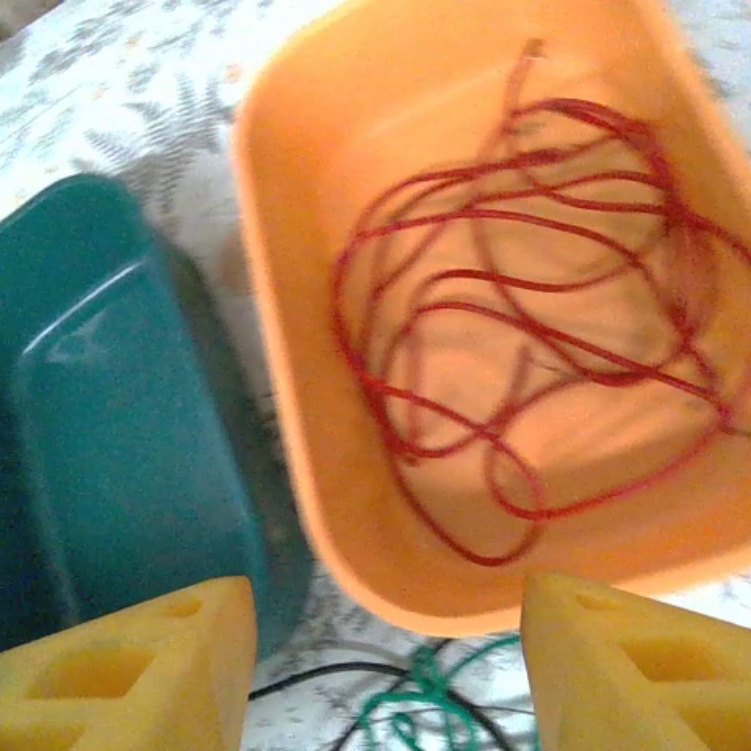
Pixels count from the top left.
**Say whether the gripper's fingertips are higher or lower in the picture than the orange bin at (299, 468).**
The gripper's fingertips are lower in the picture.

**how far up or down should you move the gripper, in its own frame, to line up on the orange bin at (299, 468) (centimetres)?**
Move 4.3 centimetres down.

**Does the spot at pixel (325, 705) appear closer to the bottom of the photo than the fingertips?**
Yes.

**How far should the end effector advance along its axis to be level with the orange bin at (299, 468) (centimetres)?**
Estimated 10.3 centimetres.

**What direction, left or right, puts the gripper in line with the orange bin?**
Left, no doubt.

